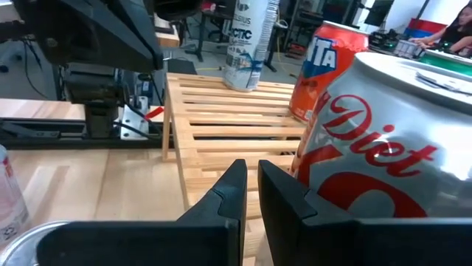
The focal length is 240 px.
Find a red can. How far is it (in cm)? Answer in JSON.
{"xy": [338, 41], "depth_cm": 26.4}
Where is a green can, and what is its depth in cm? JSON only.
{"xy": [443, 60], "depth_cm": 18.1}
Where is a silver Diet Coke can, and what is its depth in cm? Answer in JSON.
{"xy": [384, 162], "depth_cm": 7.0}
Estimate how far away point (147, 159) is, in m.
0.448
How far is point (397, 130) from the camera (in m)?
0.071
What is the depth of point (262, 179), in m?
0.093
